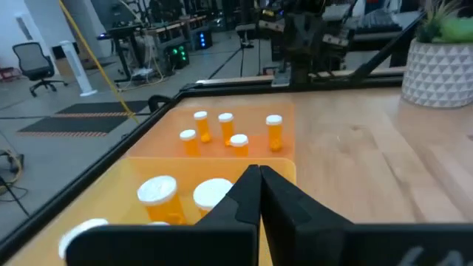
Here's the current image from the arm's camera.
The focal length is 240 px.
**Question:** In a nearest-first ordering of the small bottle at pixel (225, 117) and the similar large cap at pixel (157, 191) by distance from the camera, would placing the similar large cap at pixel (157, 191) first be correct or wrong?
**Answer:** Correct.

**Question:** With two side-by-side cameras at this spot, which would have the smaller pixel offset between views: the white cap at pixel (211, 191) or the small bottle at pixel (225, 117)?
**Answer:** The small bottle.

